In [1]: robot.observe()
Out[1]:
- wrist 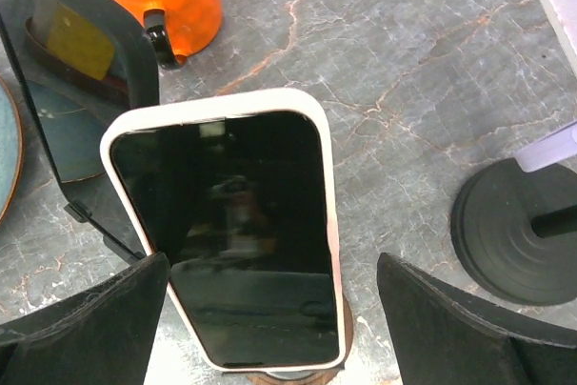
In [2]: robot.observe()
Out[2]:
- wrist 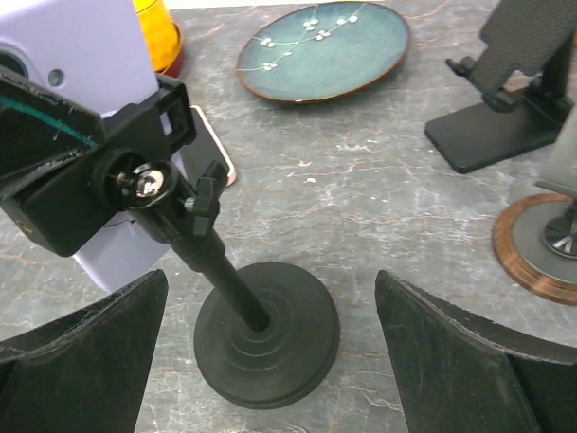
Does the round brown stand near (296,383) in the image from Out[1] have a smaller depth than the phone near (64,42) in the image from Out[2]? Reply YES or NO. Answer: NO
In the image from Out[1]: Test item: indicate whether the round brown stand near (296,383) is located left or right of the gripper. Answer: Right
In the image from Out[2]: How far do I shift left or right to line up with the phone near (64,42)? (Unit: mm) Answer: Left by 73 millimeters
